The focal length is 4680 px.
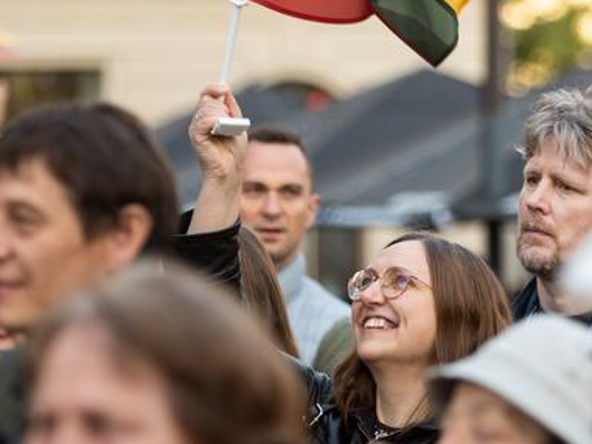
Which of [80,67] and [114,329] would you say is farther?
[80,67]

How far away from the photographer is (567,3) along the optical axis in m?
71.0

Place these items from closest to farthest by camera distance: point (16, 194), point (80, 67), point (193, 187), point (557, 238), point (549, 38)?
point (16, 194) < point (557, 238) < point (193, 187) < point (80, 67) < point (549, 38)

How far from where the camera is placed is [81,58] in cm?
5492

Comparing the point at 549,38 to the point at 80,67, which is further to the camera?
the point at 549,38

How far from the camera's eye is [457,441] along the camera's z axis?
23.6 ft

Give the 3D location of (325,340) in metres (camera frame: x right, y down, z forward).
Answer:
(0.09, 0.37, 14.64)

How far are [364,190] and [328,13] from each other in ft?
61.8

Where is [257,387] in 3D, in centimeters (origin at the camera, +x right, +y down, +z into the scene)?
(-5, 23, 643)

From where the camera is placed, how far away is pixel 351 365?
12436mm

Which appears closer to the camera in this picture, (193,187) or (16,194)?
(16,194)

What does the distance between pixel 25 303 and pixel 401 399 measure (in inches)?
177

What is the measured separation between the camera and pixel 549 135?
12081mm

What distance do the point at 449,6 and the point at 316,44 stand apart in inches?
1666

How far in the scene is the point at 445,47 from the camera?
13.1m

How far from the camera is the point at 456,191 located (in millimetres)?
30990

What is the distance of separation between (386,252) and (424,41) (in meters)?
0.66

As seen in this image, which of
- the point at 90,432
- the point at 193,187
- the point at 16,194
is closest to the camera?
the point at 90,432

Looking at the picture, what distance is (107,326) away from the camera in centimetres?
634

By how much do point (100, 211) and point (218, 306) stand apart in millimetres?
1143

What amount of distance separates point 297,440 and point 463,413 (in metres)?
0.56

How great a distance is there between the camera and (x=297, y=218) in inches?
655

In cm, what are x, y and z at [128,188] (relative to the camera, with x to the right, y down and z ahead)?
(-27, -5, 765)
